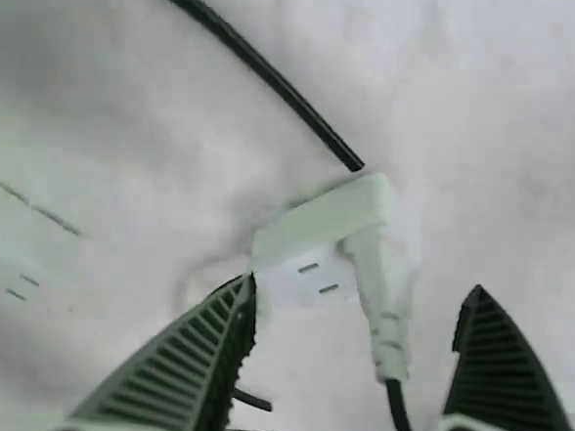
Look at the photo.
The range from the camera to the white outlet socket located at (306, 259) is 0.14 meters.
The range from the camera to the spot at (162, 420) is 0.08 meters.
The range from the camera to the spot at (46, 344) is 0.22 meters.
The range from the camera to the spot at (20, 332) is 0.22 meters.
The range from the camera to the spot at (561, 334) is 0.19 meters.
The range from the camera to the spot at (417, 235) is 0.16 meters.
